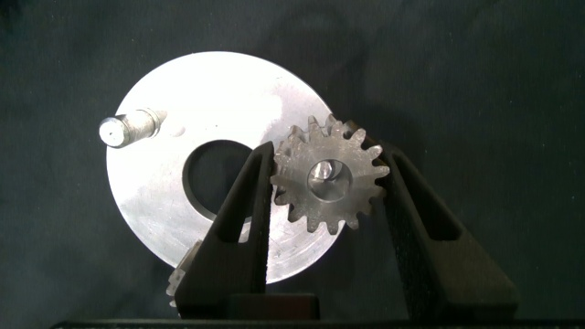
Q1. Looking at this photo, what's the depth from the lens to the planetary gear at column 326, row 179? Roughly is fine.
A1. The camera is 0.11 meters from the planetary gear at column 326, row 179.

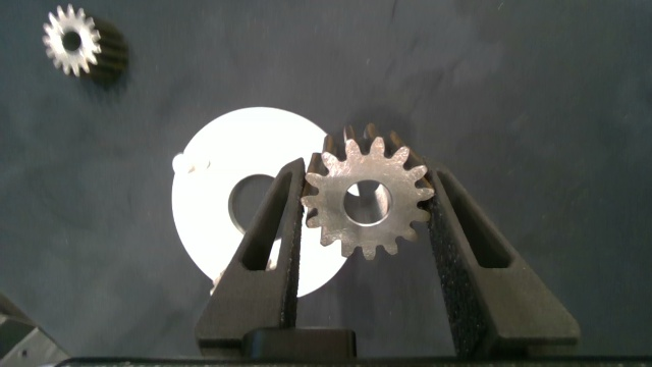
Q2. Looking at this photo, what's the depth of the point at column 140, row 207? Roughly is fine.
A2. The camera is 0.26 meters from the point at column 140, row 207.

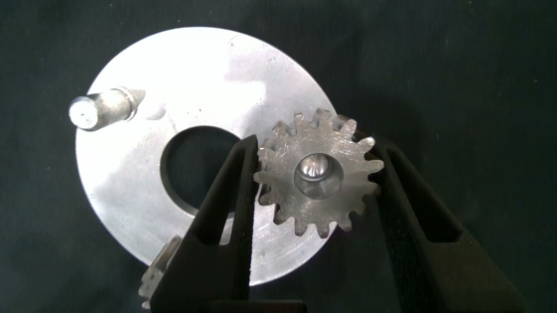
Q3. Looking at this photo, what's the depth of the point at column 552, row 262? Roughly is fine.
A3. The camera is 0.17 meters from the point at column 552, row 262.

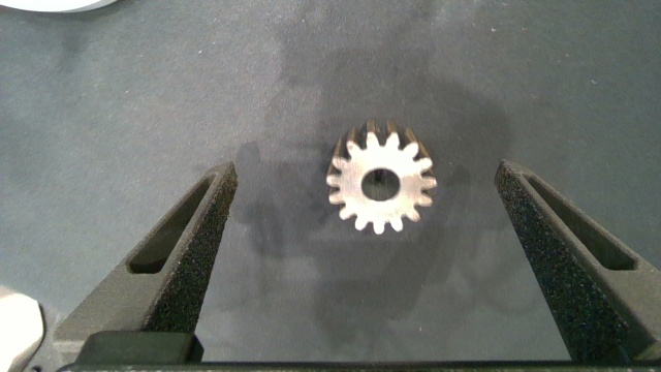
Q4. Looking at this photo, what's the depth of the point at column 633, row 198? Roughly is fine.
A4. The camera is 0.15 meters from the point at column 633, row 198.

